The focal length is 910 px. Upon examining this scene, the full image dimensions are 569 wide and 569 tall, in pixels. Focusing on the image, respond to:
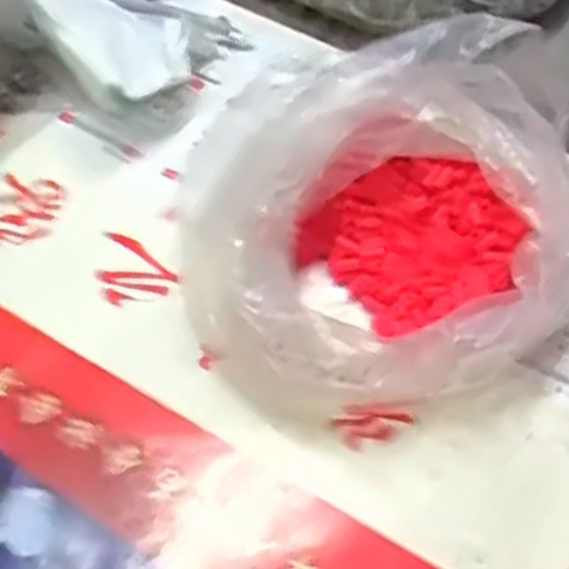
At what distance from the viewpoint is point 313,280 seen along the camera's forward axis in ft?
1.728

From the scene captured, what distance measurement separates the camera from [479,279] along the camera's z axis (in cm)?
51.4

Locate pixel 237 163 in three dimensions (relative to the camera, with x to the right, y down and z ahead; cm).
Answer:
(-2.7, -7.0, 53.7)

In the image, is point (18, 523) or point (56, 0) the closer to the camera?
point (18, 523)

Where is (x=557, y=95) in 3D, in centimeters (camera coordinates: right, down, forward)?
(17.3, -12.0, 57.1)

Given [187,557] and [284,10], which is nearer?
[187,557]

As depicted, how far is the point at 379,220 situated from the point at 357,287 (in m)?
0.043

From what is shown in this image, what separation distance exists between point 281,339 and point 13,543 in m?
0.165

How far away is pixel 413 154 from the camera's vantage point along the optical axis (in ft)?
1.758

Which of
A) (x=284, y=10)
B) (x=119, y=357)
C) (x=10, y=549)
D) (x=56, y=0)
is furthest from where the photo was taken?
(x=284, y=10)

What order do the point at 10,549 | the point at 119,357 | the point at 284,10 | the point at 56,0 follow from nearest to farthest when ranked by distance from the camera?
1. the point at 10,549
2. the point at 119,357
3. the point at 56,0
4. the point at 284,10

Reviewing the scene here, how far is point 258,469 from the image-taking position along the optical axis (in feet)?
1.549

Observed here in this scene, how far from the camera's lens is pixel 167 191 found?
56.3 cm

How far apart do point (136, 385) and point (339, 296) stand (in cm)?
12.4

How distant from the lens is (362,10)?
0.657 m

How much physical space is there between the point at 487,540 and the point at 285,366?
0.139 m

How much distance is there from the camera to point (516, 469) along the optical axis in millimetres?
473

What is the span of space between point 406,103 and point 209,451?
0.240 metres

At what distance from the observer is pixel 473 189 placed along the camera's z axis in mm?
535

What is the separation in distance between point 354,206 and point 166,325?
0.128 meters

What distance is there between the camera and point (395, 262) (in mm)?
525

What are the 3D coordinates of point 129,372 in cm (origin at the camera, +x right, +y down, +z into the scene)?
(-8.5, 4.9, 50.5)

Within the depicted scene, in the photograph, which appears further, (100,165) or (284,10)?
(284,10)
